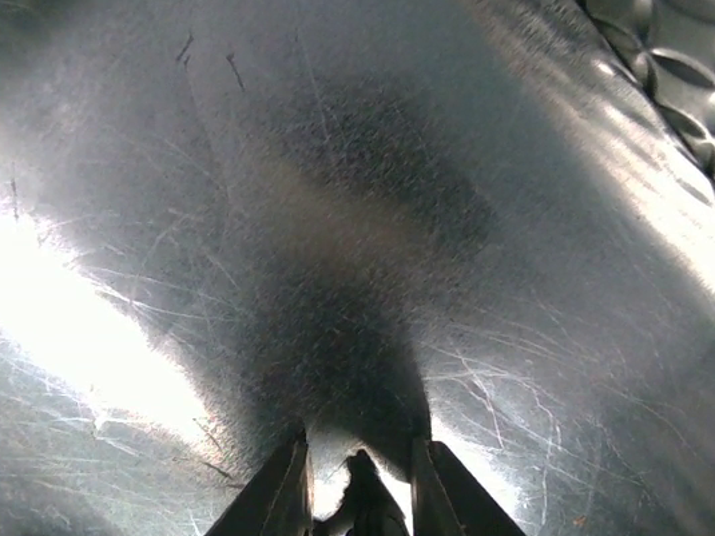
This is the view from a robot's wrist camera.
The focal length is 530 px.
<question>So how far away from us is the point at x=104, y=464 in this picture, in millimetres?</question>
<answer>About 94 millimetres</answer>
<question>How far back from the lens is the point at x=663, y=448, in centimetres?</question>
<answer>About 9.9 centimetres</answer>
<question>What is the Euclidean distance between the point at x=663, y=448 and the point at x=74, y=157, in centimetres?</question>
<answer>About 11.7 centimetres</answer>
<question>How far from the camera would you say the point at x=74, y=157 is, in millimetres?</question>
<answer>About 82 millimetres</answer>
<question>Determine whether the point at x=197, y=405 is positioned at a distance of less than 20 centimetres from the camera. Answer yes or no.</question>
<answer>Yes</answer>
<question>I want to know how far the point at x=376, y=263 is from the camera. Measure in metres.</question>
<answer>About 0.088 metres</answer>
